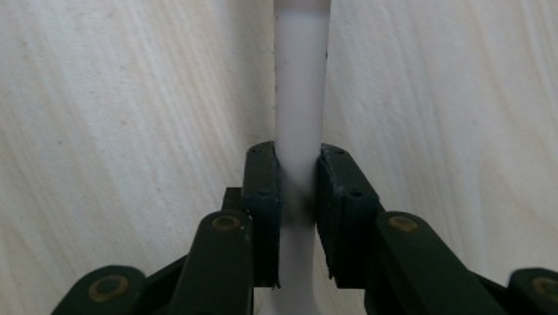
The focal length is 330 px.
What's the camera's distance to the spot at (8, 203)?
12.1 cm

Can you tell how far the spot at (534, 166) is from the camera?
13.8 cm

How much distance separates the camera from the spot at (195, 80)?
11.9 cm

From the viewpoint of this shot, is the spot at (109, 198) under 20 cm away?
Yes

